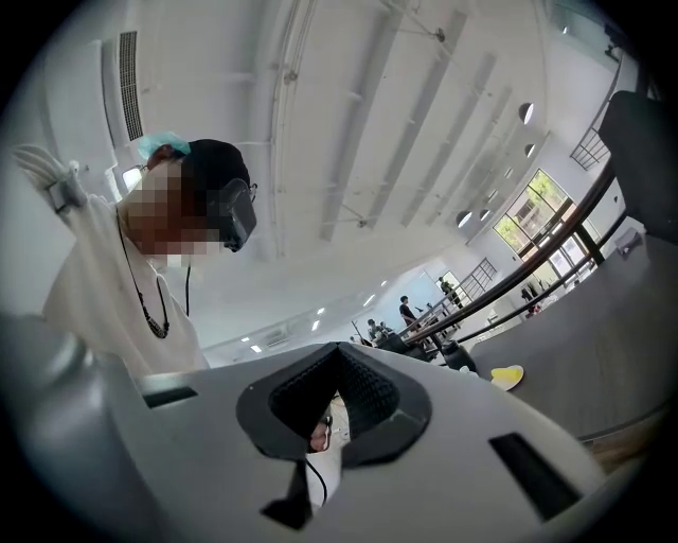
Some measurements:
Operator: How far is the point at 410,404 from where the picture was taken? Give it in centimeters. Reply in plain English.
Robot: Approximately 5.0 centimetres.
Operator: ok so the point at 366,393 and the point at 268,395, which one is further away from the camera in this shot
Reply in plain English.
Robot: It's the point at 366,393.
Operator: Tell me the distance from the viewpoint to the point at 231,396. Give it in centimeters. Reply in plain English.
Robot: 5.0 centimetres or so.
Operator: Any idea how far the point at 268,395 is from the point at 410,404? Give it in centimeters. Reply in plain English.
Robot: It's about 5.8 centimetres.
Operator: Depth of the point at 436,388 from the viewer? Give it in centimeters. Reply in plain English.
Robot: Around 5.6 centimetres.
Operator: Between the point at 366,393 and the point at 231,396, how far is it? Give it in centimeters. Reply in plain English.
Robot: Roughly 6.8 centimetres.
